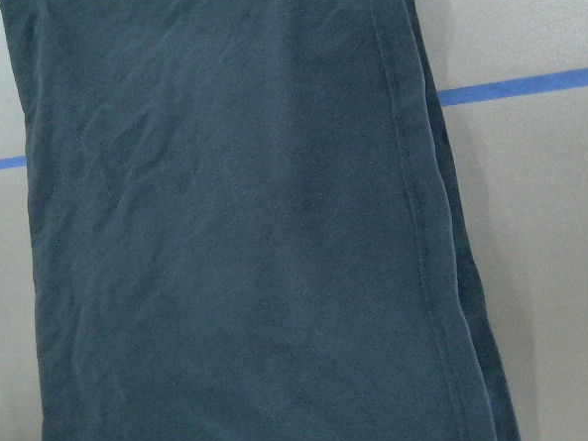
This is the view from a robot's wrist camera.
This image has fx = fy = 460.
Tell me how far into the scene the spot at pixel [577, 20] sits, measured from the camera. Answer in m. Approximately 0.245 m.
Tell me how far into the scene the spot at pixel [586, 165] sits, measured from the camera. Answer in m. Approximately 0.240 m.
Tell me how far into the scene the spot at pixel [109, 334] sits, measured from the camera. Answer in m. Approximately 0.365 m.
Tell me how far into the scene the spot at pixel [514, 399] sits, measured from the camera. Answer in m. Approximately 0.249 m.
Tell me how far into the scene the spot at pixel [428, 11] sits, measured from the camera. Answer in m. Approximately 0.281 m.
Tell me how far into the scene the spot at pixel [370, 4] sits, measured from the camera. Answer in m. Approximately 0.292 m.
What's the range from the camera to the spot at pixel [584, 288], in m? Approximately 0.237 m.
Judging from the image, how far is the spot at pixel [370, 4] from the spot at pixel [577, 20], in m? Approximately 0.119 m.
